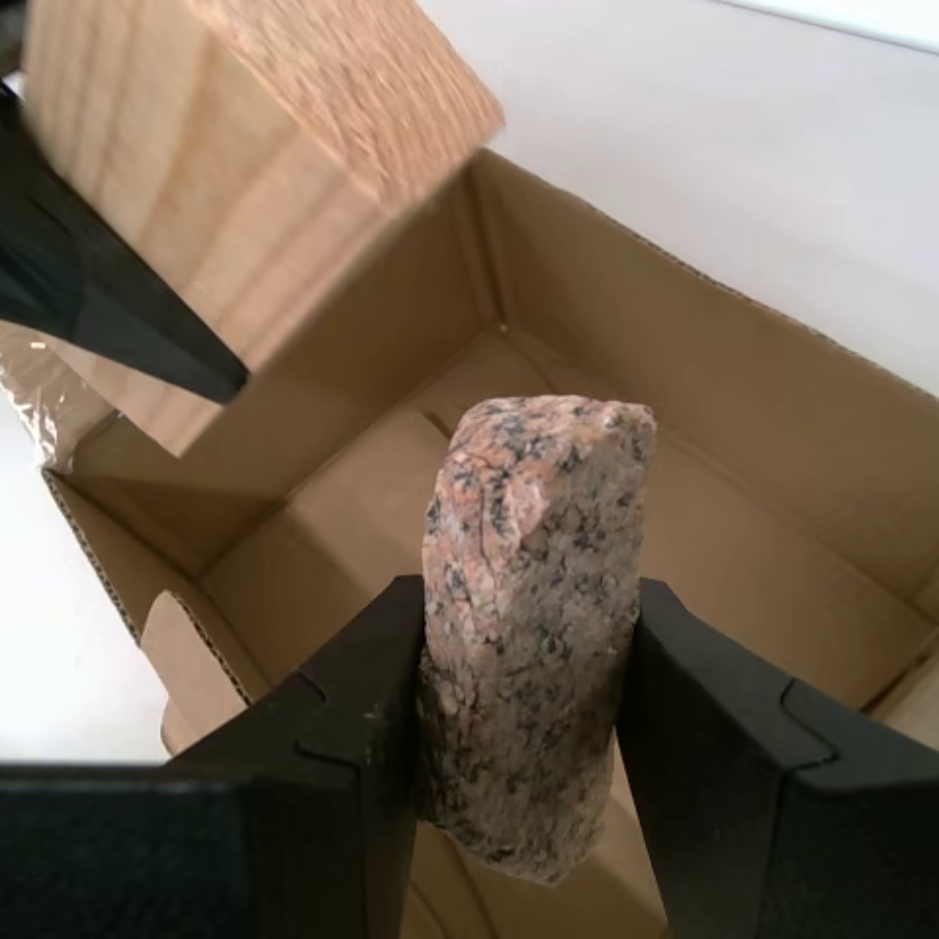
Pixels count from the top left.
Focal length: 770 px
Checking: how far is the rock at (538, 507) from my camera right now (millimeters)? About 76 mm from the camera.
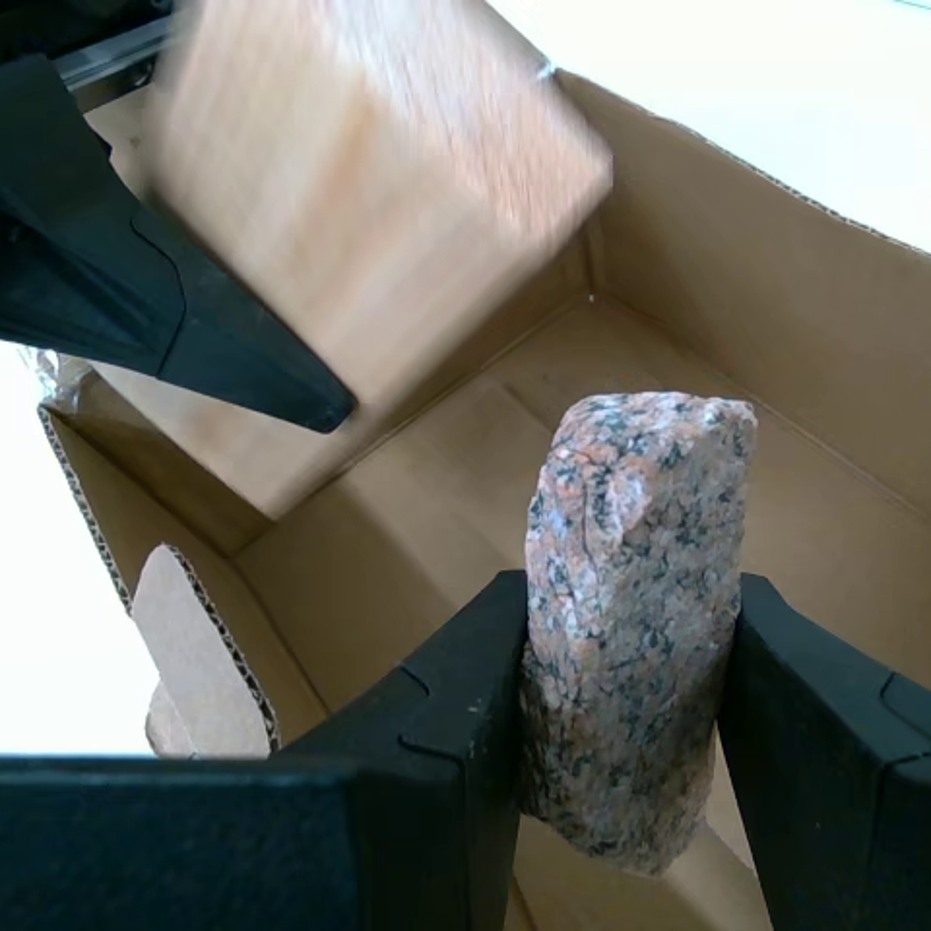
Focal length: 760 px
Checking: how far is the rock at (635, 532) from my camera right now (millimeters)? About 77 mm from the camera.
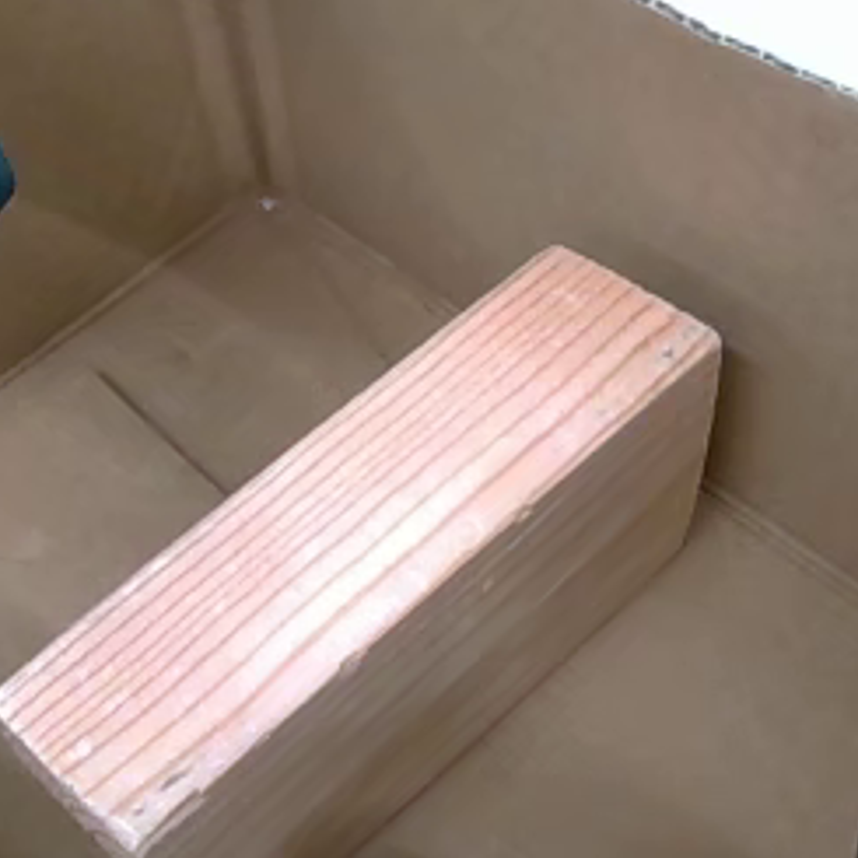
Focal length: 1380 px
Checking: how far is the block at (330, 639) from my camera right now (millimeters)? About 199 mm from the camera.
